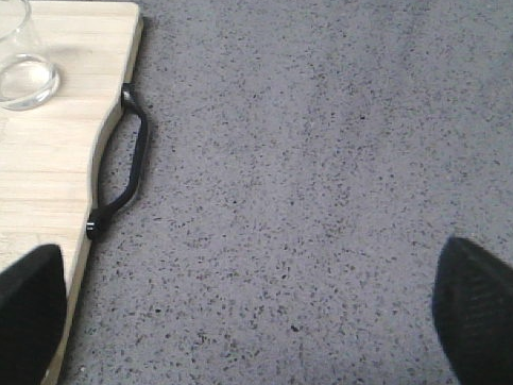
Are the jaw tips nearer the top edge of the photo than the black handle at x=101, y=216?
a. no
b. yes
a
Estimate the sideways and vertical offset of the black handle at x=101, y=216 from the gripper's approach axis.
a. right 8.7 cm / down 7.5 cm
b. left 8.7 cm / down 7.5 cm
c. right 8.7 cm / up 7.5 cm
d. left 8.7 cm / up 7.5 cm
b
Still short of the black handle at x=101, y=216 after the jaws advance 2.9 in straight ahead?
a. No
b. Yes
b
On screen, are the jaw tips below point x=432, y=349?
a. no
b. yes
a
